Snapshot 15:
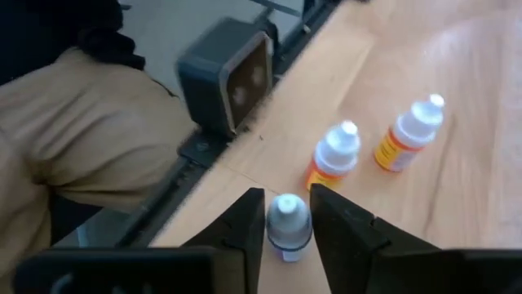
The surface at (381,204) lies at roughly 13.7 cm from the camera.
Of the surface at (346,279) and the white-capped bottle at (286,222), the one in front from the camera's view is the surface at (346,279).
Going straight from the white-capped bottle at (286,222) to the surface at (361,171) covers 7.0 cm.
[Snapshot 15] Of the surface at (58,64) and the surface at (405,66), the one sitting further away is the surface at (58,64).
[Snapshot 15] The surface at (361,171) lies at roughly 14.7 cm from the camera.
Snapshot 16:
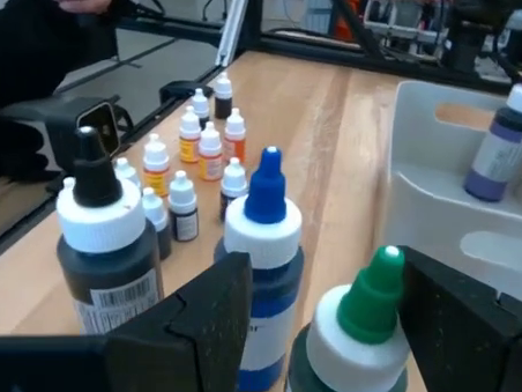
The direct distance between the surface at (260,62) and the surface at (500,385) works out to 59.9 cm.
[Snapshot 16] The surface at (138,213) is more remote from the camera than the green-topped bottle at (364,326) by 4.7 cm.
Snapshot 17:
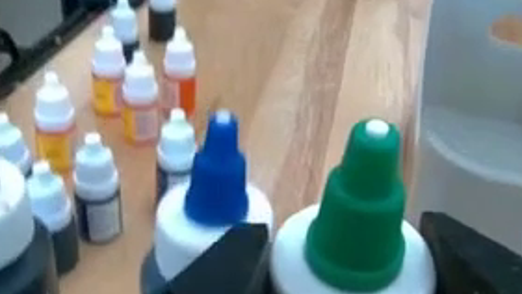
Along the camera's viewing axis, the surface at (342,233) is 8.6 cm out.
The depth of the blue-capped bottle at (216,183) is 13.1 cm.
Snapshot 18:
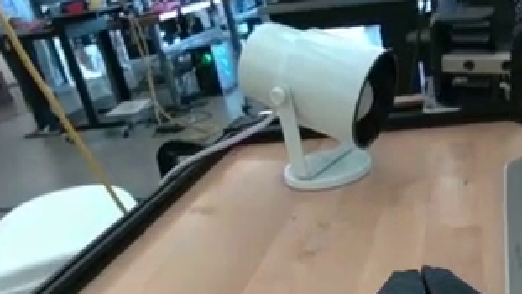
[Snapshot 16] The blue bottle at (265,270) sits 13.1 cm from the camera.
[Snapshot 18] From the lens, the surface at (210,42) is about 475.7 cm away.
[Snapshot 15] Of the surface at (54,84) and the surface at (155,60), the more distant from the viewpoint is the surface at (155,60).
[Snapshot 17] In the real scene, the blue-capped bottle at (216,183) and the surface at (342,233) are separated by 5.0 cm, point to point.
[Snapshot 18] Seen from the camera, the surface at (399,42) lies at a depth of 118.7 cm.
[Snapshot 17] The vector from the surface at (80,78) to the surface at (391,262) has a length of 31.9 cm.
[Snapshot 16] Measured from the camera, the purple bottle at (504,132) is 28.5 cm away.
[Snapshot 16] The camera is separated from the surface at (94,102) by 29.8 cm.
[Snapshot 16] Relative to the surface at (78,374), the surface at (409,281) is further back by 5.3 cm.
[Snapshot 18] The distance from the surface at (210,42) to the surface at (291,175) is 423.1 cm.
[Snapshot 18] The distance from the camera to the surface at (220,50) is 485.0 cm.
